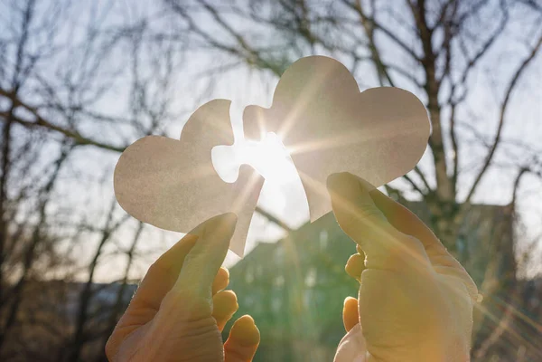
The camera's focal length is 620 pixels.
Estimate the real-world distance between the spot at (316,62) and the paper heart cutout at pixel (341,127). (Unit: centimeters) Roughly is fine. 4 centimeters
Along the viewing direction, how far away is the paper heart cutout at pixel (341,127)? (Unit: centimeters) Roughly is fine. 32 centimeters
Would you say the spot at (240,160) sits under 18 centimeters away from the camera? (yes/no) no
Does the spot at (283,122) lie beyond 20 centimeters of the camera? (yes/no) yes
Depth to the spot at (316,62), please. (Unit: centimeters) Roughly is fine. 30 centimeters
Any idea how far the spot at (283,122) is from the spot at (240,160)? (Unit: centimeters) Roughly is fine. 4 centimeters
I'd like the distance from the camera to the spot at (164,149). (Unit: centimeters) Roughly is fine. 33 centimeters
